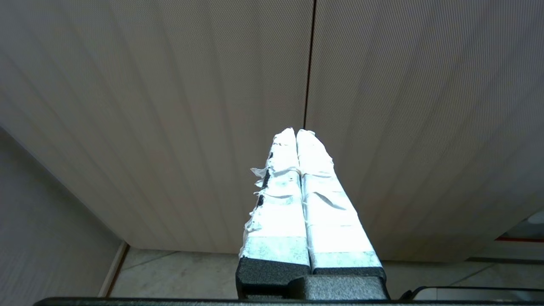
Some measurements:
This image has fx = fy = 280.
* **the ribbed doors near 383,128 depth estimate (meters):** 0.345
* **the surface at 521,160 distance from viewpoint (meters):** 0.382
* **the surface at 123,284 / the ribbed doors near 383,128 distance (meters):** 0.743
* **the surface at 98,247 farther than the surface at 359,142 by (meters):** 0.299
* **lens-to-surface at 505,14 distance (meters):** 0.238
